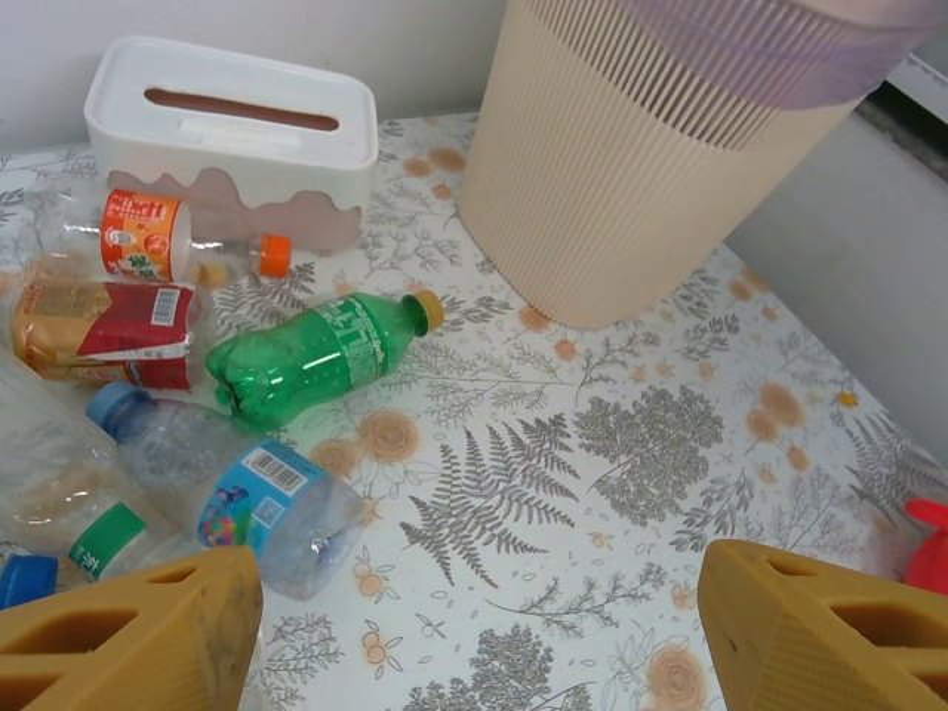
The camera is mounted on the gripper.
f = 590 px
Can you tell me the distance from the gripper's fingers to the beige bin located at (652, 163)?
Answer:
~33.4cm.
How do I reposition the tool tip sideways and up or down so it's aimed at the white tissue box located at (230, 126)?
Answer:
17.1cm left / 4.3cm up.
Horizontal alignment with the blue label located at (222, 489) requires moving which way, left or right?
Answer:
Left.
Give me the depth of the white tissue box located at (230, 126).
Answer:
~40.3cm.
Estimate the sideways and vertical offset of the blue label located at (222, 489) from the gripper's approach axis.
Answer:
12.3cm left / 10.8cm down.
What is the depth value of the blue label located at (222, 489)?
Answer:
~28.3cm.
